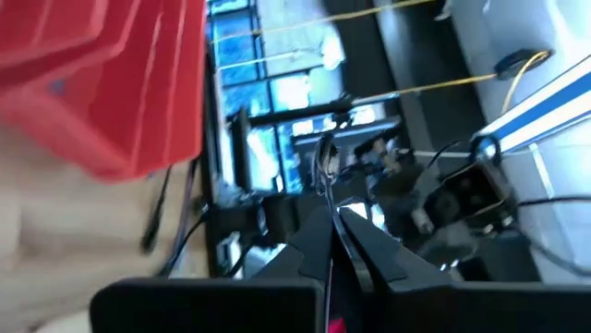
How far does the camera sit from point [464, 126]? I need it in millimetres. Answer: 2922
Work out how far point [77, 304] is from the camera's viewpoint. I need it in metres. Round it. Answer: 0.22
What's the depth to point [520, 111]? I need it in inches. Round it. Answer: 58
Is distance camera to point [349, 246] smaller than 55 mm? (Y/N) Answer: N
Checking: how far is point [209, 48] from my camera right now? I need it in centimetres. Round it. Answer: 61
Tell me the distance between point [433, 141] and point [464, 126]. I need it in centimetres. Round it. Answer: 34
